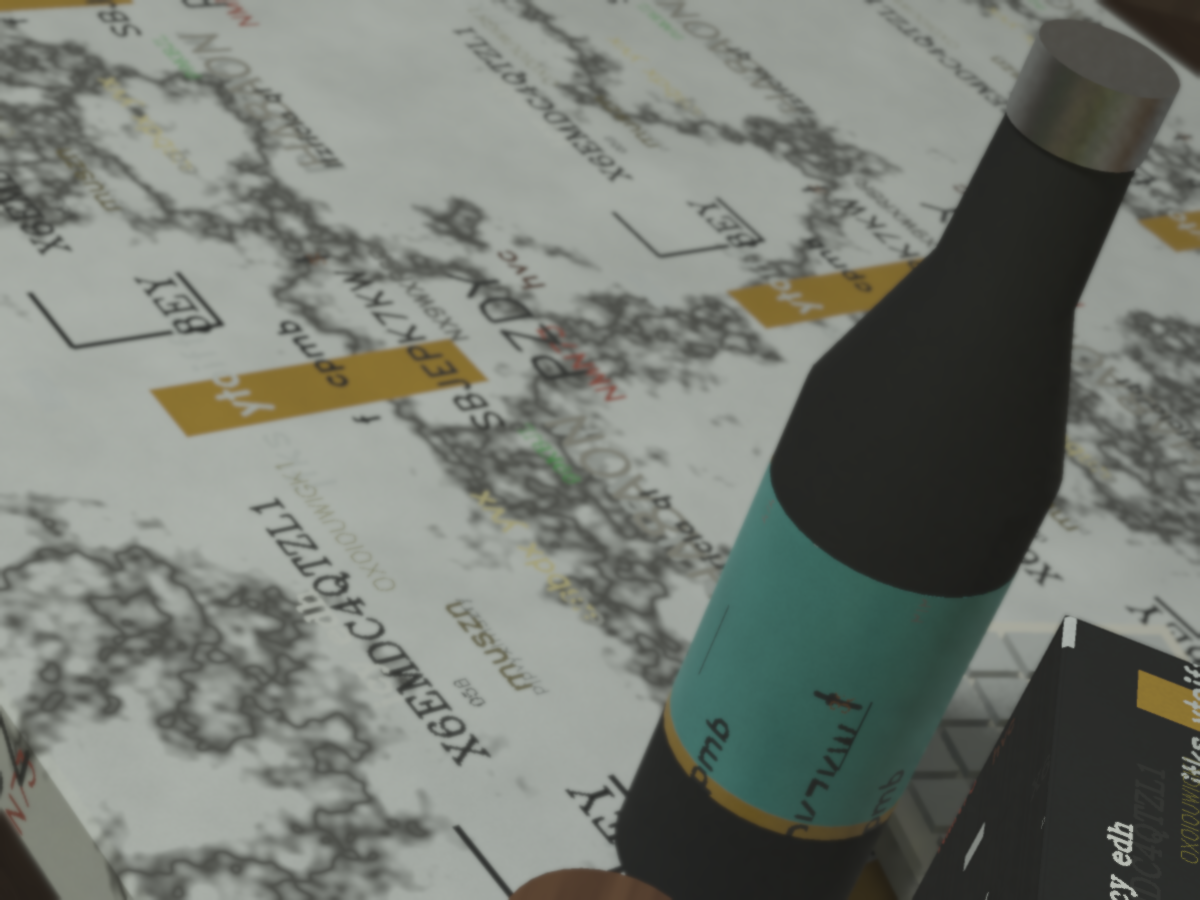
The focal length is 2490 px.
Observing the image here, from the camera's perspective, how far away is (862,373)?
1.714ft

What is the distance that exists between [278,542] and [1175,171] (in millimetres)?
510

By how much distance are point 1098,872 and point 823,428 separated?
0.557 ft

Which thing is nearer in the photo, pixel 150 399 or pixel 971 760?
pixel 971 760

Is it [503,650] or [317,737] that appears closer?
[317,737]

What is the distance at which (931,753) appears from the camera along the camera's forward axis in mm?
649

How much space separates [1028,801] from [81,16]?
1.842ft

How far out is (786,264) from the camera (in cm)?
86.9

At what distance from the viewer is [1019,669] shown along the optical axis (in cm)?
69.1

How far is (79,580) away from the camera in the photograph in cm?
62.9

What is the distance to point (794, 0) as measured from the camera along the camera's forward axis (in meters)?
1.054

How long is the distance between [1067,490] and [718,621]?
0.273 m

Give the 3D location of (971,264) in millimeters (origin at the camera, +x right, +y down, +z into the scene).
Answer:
(75, -38, 506)

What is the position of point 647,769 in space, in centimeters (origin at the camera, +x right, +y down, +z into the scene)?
(1.1, 7.7, 59.6)

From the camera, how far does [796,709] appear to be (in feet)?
1.812

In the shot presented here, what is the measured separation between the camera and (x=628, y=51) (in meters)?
0.966

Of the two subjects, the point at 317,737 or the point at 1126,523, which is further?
the point at 1126,523
